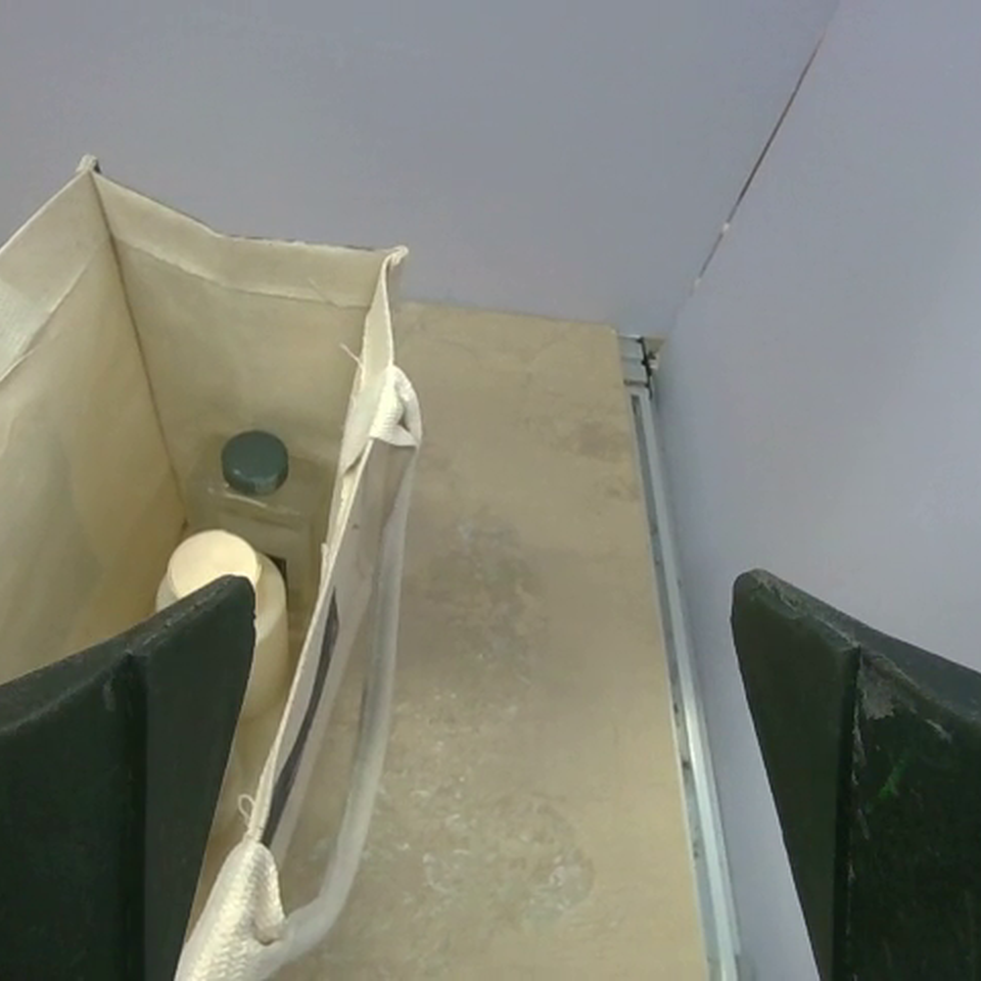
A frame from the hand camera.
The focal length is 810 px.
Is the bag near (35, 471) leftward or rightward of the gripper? Left.
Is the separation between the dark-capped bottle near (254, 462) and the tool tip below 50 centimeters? Yes.
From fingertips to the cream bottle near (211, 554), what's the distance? About 31 centimeters.
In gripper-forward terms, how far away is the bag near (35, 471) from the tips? About 15 centimeters.
